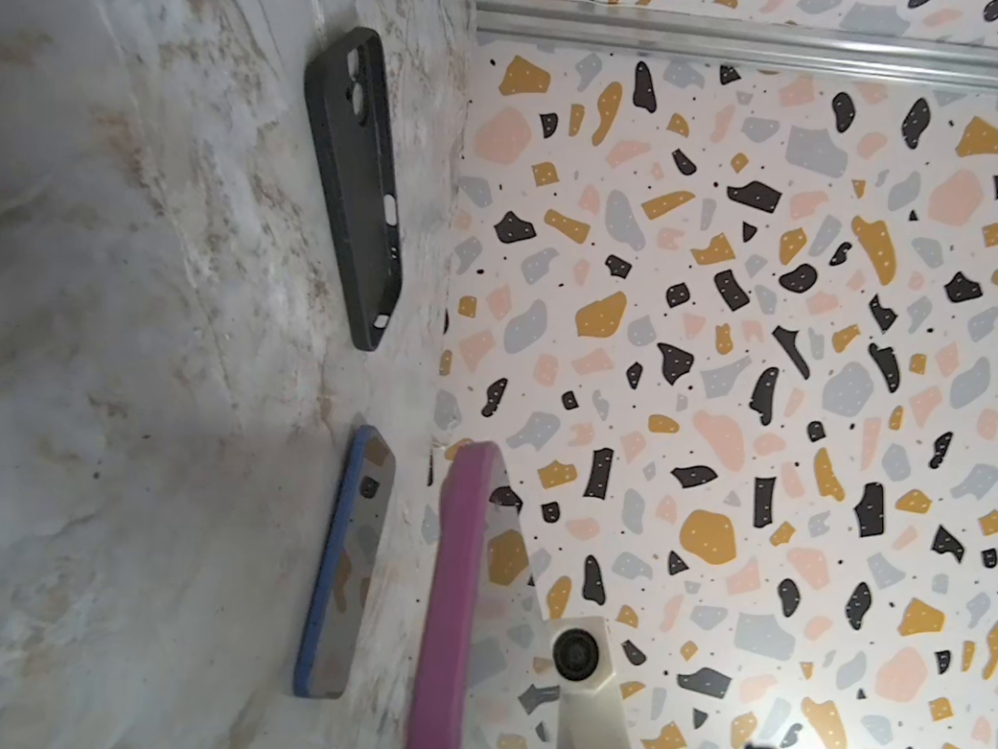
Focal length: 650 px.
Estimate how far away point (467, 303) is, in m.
0.679
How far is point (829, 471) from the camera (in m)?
0.711
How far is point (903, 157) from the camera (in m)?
0.704
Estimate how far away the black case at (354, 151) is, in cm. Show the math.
True size ≈ 15.2 cm
Edges: (340, 39), (380, 339)
Apparent size = √((380 - 340)² + (339 - 39)²) = 303 px
Distance from the camera = focal length · true size / apparent size = 650 · 15.2 / 303 = 32.6 cm
